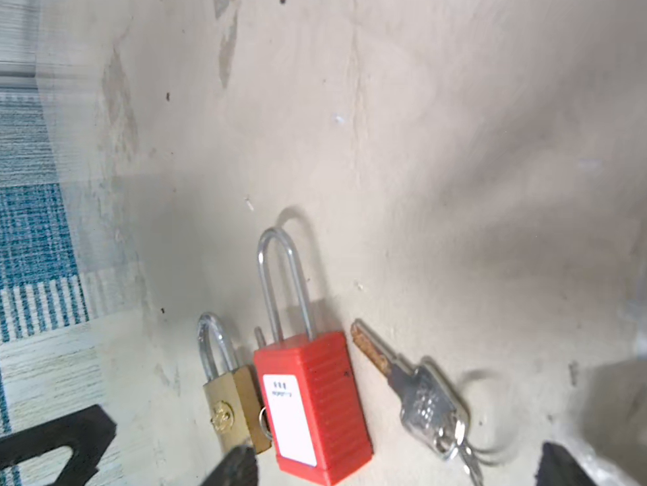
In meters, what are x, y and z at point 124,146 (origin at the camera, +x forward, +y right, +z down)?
(0.377, -0.151, -0.071)

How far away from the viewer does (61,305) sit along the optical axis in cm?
73.8

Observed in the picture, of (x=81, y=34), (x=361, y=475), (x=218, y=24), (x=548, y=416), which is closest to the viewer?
(x=548, y=416)

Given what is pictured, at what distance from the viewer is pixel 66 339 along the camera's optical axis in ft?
2.395

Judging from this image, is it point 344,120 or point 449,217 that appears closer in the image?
point 449,217

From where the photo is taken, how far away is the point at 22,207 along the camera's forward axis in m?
0.747

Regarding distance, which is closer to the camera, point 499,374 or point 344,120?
point 499,374

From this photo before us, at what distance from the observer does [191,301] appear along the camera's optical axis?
11.98 inches

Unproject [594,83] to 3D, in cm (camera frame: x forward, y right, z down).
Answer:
(7.9, 5.4, -3.0)

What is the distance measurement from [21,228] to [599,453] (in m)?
0.819

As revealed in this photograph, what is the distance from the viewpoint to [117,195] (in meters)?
0.420

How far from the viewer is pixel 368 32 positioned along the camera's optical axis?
0.130m

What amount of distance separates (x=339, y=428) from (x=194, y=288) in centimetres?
16.3

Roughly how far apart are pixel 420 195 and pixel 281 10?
0.295ft

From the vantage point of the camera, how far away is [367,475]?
17.2 centimetres

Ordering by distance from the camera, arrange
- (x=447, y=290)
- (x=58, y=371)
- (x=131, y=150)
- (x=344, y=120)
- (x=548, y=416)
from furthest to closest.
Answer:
(x=58, y=371) > (x=131, y=150) > (x=344, y=120) > (x=447, y=290) > (x=548, y=416)

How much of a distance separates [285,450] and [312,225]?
0.080m

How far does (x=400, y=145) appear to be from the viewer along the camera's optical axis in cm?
12.7

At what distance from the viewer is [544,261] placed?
9.5 centimetres

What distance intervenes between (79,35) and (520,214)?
18.42 inches

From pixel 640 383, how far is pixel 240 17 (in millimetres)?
186

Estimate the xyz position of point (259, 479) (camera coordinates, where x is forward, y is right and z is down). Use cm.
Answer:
(26.0, -3.2, 12.1)

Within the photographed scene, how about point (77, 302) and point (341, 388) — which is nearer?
point (341, 388)
